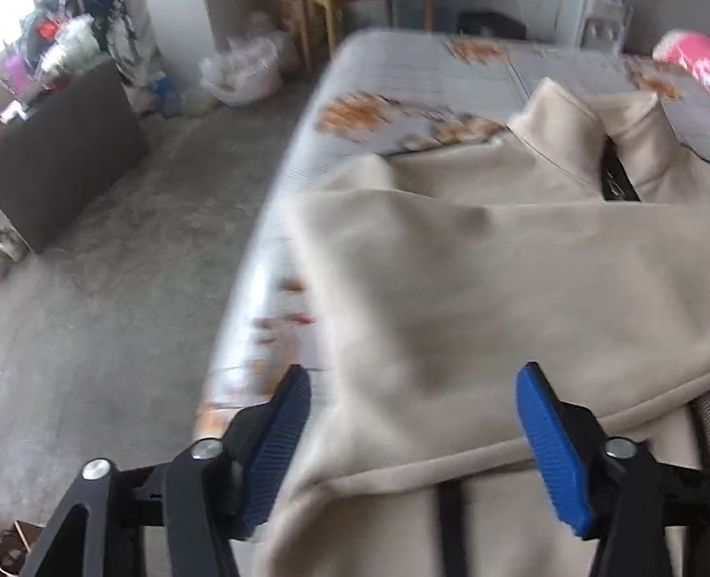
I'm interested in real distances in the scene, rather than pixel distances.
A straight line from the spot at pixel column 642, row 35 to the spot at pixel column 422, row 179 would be two thousand fifty millimetres long.
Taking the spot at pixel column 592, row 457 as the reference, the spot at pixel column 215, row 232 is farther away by nine hundred nine millimetres.
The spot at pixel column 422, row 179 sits two hundred eighty-eight millimetres from the camera.
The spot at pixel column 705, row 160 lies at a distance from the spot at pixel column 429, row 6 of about one thousand one hundred twenty-one millimetres.
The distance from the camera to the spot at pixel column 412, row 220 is two hundred fifty-eight millimetres.
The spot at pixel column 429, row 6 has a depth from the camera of one thousand seventy-three millimetres.
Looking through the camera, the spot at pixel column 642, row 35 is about one thousand three hundred twenty-two millimetres away.
